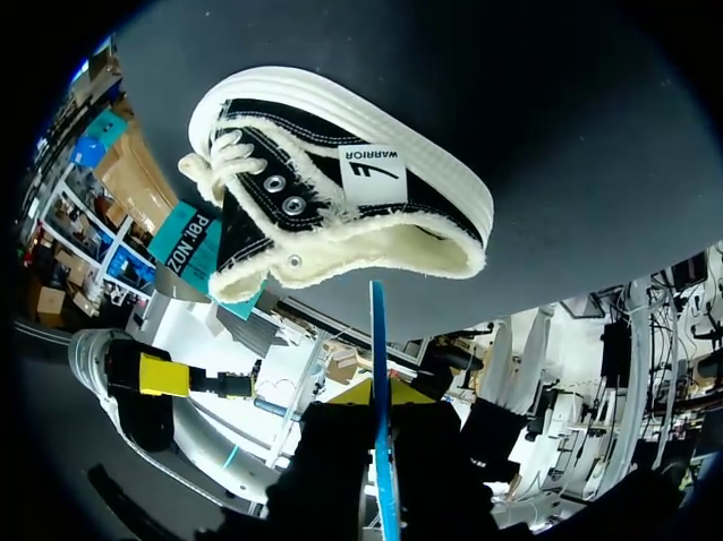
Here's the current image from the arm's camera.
- The spot at column 411, row 192 or the spot at column 487, row 374: which one is nearer the camera? Answer in a sentence.
- Of the two, the spot at column 411, row 192 and the spot at column 487, row 374, the one nearest the camera is the spot at column 411, row 192.
- Roughly how far is the spot at column 500, row 274 from the spot at column 411, row 192 in the actual scene? Answer in a sentence.
- Going straight from the spot at column 500, row 274 to the spot at column 411, row 192 covers 15 centimetres.
- please estimate depth for the spot at column 399, row 230
Answer in a sentence.
- Looking through the camera, the spot at column 399, row 230 is about 19 centimetres away.
- I want to know how far the spot at column 556, row 293 is from the spot at column 487, row 374. Answer in a sentence.
- As the crow flies, the spot at column 556, row 293 to the spot at column 487, row 374 is 159 centimetres.
- What distance is the spot at column 189, row 274 from the camera at? Answer in a sentence.
- The camera depth at the spot at column 189, row 274 is 39 centimetres.
- Please tell me the depth of the spot at column 500, row 274 as seen from the camera. Answer in a sentence.
- The camera depth at the spot at column 500, row 274 is 21 centimetres.
- what is distance of the spot at column 256, row 357 to the camera
Answer in a sentence.
- The spot at column 256, row 357 appears at a camera distance of 296 centimetres.
